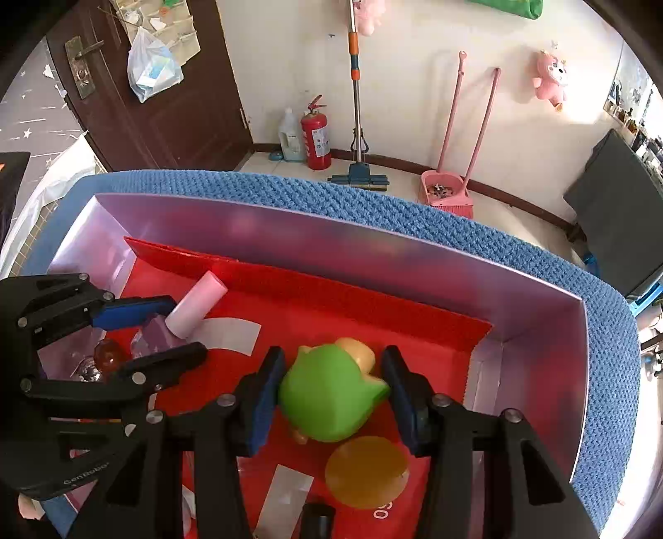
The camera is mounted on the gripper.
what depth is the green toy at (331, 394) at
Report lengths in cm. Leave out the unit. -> 8.7
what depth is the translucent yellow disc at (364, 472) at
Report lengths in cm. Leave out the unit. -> 9.2
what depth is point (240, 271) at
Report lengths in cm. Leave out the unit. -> 13.4
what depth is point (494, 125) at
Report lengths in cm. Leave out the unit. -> 76.5
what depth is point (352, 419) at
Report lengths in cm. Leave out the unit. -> 8.6
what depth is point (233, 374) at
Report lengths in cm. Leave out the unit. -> 13.3
